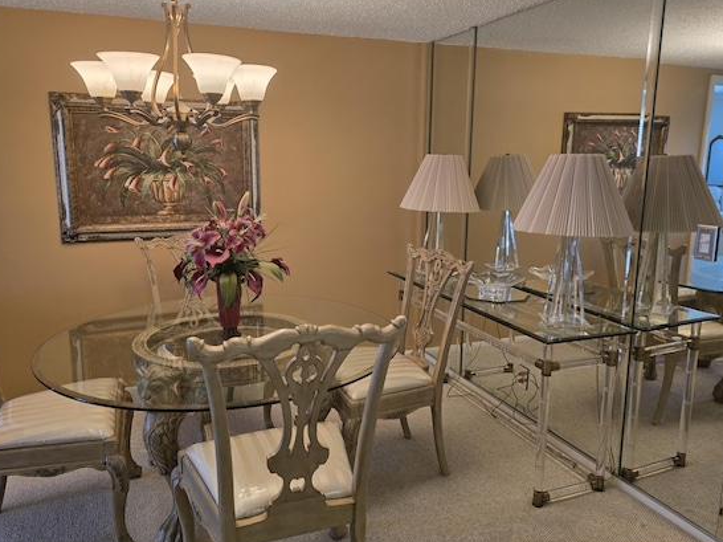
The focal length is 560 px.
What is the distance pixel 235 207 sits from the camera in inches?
137

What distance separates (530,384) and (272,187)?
2.03 meters

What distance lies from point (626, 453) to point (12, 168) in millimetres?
3453

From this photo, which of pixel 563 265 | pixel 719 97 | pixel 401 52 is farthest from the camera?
pixel 401 52

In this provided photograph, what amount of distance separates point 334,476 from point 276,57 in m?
2.61

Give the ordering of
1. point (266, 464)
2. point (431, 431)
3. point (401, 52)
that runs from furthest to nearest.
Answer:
point (401, 52)
point (431, 431)
point (266, 464)

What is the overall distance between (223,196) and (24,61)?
50.1 inches

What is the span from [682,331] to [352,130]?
7.55 feet

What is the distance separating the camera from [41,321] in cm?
318

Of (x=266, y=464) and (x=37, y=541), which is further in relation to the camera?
(x=37, y=541)

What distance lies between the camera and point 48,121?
3.00 metres

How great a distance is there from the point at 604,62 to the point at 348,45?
1.68 meters

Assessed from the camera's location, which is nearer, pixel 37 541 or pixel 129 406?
pixel 129 406

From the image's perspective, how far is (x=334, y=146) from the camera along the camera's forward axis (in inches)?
146

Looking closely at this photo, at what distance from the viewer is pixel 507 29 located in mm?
3118

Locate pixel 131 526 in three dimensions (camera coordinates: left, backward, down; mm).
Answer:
(931, -2235, 1034)

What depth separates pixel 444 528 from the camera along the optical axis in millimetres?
2282

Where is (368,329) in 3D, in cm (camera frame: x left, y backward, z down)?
(-2, -151, 16)

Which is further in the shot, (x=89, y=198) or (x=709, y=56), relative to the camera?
(x=89, y=198)

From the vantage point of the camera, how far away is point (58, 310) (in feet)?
10.5

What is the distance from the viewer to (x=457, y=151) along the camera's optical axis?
364 cm

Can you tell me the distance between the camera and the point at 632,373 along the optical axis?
2526mm

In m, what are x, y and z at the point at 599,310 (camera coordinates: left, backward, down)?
(-1.08, -2.57, 0.18)
